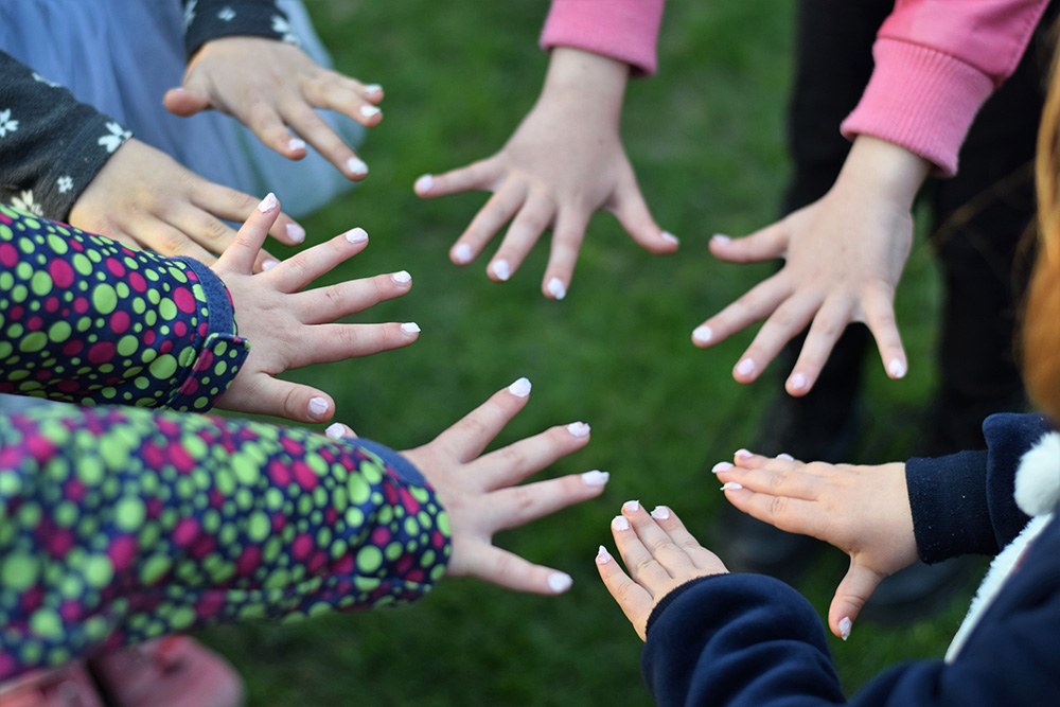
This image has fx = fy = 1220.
I'm curious how wide the pink sleeve cuff at pixel (920,102) is.
[1] 2.5 in [2] 4.3 in
=> 1
What depth does the camera see the pink sleeve cuff at pixel (920,102) at?
[1] 48.9 in [2] 90.0 in [3] 26.6 in
=> 3
